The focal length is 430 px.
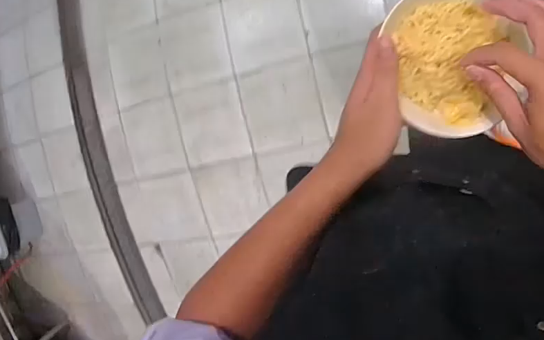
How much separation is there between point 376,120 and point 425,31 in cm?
10.2

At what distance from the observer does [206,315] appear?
16.67 inches

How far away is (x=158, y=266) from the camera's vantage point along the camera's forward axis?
1963 millimetres

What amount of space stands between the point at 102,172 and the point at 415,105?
1842 millimetres

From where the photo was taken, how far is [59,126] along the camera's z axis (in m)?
1.958

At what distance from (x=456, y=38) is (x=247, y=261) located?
30.1 cm

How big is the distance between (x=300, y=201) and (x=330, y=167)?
0.044 metres

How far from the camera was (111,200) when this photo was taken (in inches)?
78.16

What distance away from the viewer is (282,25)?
1498 millimetres

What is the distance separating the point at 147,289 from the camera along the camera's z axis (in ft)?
6.793

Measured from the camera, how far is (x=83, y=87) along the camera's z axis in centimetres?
188.4

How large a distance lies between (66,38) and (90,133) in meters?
0.463

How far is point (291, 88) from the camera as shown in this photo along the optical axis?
153.9 cm

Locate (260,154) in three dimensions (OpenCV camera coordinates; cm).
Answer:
(-4.5, -5.7, 164.2)

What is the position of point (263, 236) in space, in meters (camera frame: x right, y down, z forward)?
(-0.010, 0.065, 0.421)

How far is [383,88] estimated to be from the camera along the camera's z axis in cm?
36.8

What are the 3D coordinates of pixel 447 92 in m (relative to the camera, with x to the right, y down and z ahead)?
(0.173, -0.076, 0.390)
